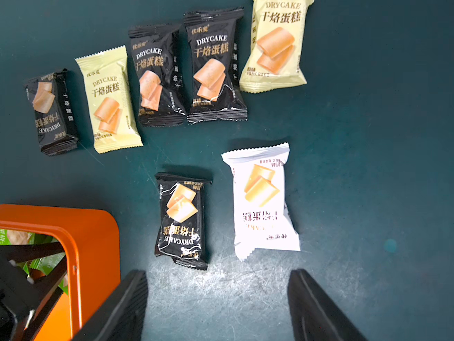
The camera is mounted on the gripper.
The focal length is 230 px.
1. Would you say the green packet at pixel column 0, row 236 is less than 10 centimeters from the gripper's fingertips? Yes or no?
no
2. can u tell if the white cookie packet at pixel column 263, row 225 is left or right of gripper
right
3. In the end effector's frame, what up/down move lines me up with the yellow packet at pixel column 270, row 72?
up by 6.0 centimeters
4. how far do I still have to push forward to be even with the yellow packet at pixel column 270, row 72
approx. 13.6 centimeters
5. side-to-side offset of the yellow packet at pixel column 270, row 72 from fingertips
right by 5.1 centimeters
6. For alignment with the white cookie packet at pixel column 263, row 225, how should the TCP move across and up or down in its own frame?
right by 4.8 centimeters / down by 4.9 centimeters
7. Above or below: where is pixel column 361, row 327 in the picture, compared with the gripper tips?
below
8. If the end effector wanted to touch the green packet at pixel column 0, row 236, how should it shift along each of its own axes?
left by 24.2 centimeters / down by 11.2 centimeters / forward by 13.9 centimeters
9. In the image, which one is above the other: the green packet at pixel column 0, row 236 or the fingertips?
the green packet at pixel column 0, row 236
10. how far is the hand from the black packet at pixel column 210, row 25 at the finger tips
approx. 18.8 centimeters
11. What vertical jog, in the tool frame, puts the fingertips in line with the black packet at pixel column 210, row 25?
up by 9.2 centimeters
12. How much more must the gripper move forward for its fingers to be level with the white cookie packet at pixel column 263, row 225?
approx. 9.0 centimeters
